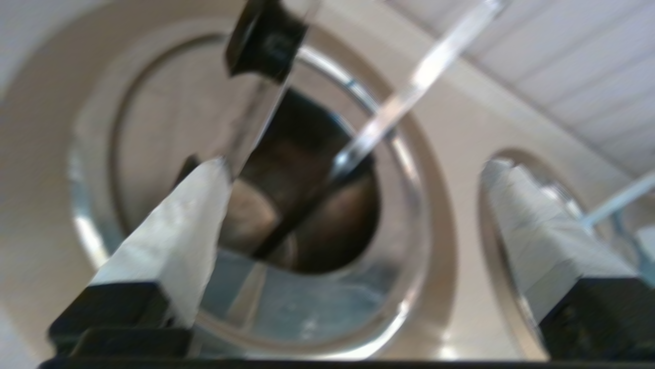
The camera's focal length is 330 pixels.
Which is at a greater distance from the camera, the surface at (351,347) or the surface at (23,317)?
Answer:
surface at (351,347)
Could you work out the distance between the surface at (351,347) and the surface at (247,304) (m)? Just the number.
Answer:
0.069
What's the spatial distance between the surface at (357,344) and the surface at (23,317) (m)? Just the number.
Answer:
0.164
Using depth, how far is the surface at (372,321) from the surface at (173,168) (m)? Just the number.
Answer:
0.157
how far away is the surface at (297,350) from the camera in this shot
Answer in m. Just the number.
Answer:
0.181
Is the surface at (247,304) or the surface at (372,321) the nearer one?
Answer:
surface at (247,304)
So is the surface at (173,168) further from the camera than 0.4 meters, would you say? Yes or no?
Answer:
no
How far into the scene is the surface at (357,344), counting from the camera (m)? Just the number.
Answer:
0.202
